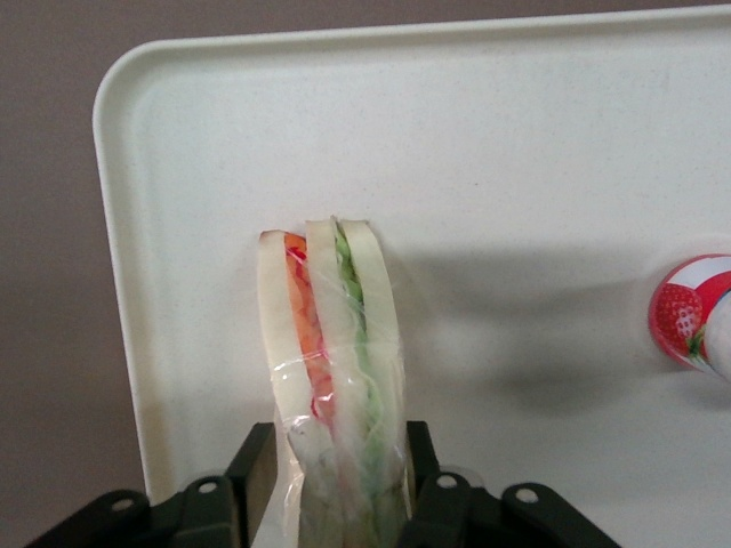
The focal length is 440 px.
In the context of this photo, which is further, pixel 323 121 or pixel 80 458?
pixel 80 458

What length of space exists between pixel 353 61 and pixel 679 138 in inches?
5.36

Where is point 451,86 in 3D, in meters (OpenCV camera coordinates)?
(0.034, -0.079, 0.180)

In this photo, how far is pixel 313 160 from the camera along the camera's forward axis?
18.8 centimetres

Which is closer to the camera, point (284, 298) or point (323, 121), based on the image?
point (284, 298)

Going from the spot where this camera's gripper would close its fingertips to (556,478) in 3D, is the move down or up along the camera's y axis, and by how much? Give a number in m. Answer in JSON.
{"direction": "down", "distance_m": 0.042}

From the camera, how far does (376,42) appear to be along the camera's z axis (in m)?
0.176

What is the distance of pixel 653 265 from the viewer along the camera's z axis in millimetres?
189

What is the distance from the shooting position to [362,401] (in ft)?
0.445

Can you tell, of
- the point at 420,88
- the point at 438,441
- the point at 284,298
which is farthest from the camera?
the point at 438,441

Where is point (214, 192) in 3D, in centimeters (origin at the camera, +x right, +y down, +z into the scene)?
(-6.7, -3.8, 19.2)

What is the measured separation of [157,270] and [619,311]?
0.206 metres

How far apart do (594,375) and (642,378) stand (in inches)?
0.84

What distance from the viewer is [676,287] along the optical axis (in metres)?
0.182

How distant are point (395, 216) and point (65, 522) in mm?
146

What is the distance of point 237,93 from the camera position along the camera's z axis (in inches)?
7.27

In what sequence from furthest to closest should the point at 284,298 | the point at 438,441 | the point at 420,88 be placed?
1. the point at 438,441
2. the point at 420,88
3. the point at 284,298

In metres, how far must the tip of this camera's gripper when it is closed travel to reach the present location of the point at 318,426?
0.030

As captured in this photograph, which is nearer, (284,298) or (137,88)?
(284,298)

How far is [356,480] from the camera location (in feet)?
0.430

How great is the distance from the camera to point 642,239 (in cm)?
18.7

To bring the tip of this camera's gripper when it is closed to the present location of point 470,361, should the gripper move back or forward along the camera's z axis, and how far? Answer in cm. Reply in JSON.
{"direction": "forward", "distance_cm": 3.7}

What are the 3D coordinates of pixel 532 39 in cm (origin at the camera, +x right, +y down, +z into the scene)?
(6.5, -9.6, 17.5)

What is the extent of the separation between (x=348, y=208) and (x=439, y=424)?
10.8cm

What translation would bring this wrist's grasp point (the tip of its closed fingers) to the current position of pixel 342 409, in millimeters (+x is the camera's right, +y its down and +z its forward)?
(4, -13, -29)

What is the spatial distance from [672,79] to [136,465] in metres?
0.298

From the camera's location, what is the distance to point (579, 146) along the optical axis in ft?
0.596
